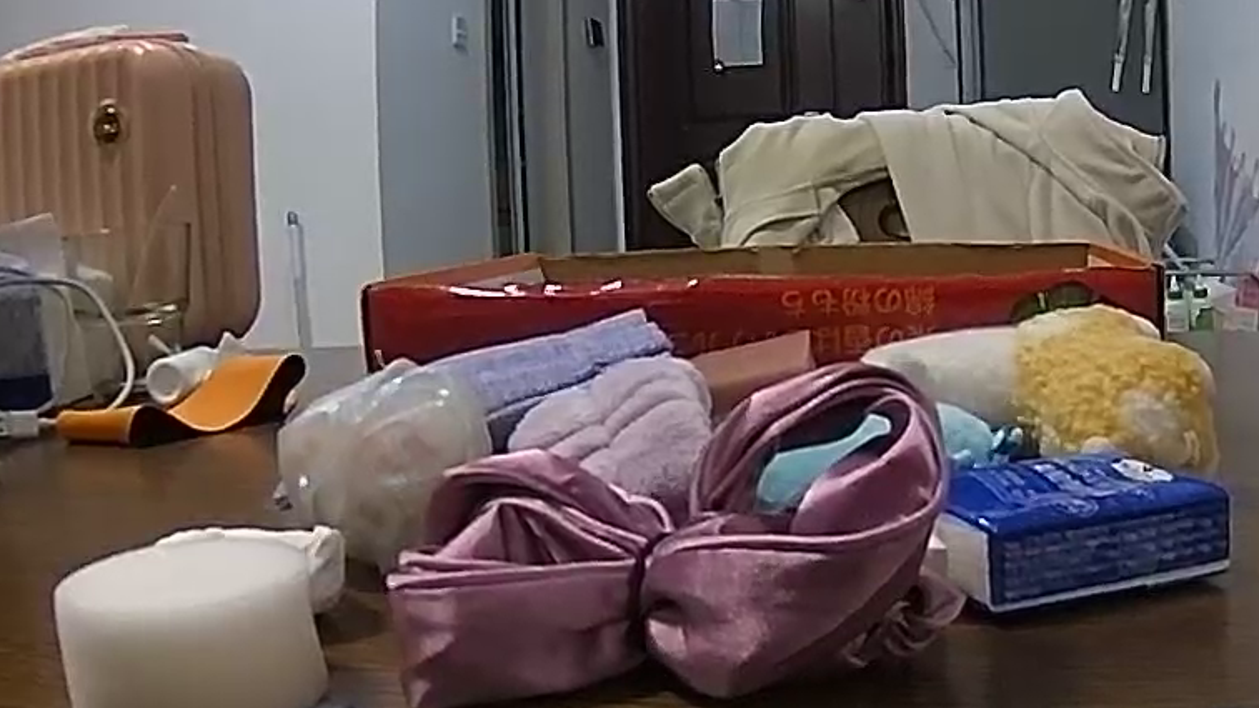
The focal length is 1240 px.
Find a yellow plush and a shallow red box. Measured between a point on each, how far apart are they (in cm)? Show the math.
Yellow plush: at (1111, 392), depth ≈ 37.2 cm
Shallow red box: at (770, 309), depth ≈ 47.3 cm
Offset in the image plane ≈ 11.2 cm
Depth offset = 47.3 - 37.2 = 10.1 cm
Total distance = √(offset in the image plane² + depth offset²) = √(11.2² + 10.1²) = 15.1 cm
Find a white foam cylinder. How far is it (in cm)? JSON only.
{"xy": [190, 642], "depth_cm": 22.6}
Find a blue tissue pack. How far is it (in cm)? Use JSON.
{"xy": [1094, 542], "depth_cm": 29.8}
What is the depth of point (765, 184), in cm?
138.7
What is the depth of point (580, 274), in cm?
71.0
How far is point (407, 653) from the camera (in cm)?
24.6
